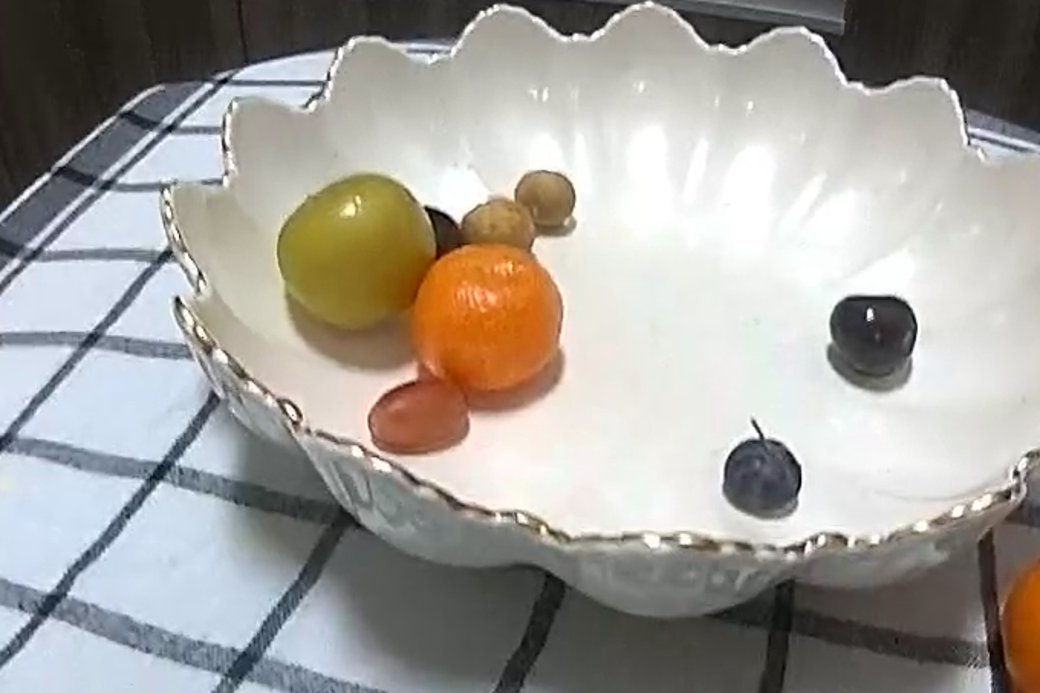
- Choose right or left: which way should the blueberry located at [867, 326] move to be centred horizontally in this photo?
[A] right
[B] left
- B
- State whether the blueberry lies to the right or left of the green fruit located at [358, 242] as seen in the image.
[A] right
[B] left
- A
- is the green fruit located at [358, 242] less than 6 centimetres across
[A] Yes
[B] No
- A
